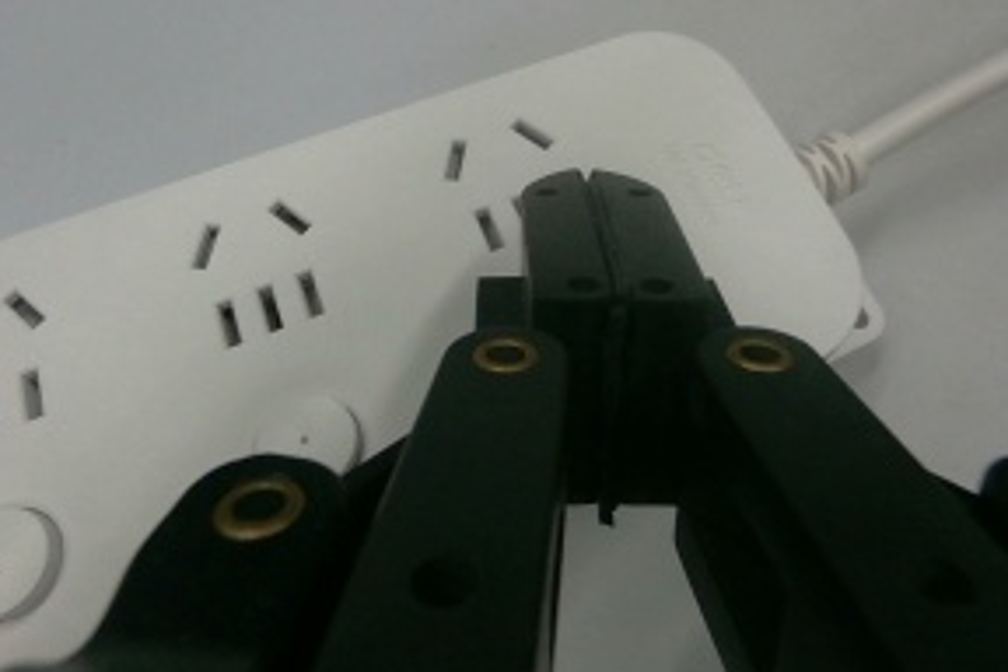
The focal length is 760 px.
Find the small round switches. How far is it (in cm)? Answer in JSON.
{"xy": [5, 565], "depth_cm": 9.8}
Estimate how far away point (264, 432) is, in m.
0.106
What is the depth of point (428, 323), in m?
0.114
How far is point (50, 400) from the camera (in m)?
0.109
